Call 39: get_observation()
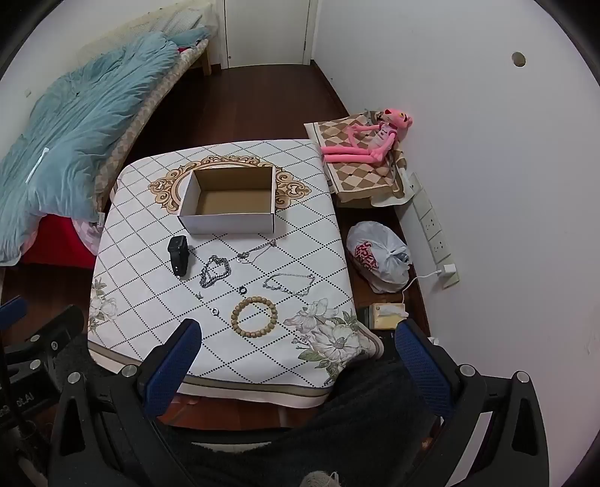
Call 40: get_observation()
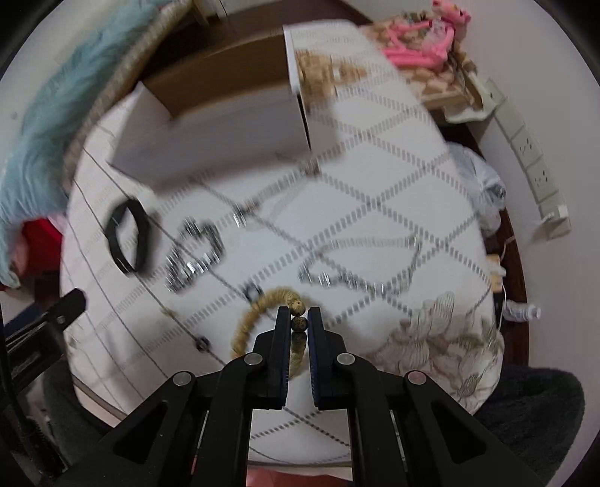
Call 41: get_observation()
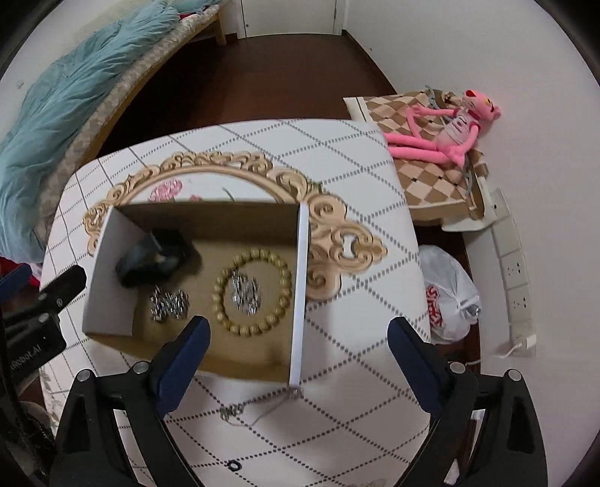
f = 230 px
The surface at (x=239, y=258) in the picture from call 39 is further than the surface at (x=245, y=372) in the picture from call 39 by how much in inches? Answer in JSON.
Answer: {"value_in": 3}
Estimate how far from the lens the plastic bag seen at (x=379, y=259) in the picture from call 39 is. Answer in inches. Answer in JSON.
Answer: {"value_in": 29}
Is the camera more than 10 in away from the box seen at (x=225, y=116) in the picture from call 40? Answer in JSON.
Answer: {"value": false}
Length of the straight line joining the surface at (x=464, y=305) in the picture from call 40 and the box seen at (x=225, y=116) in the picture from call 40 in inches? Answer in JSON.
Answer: {"value_in": 9}
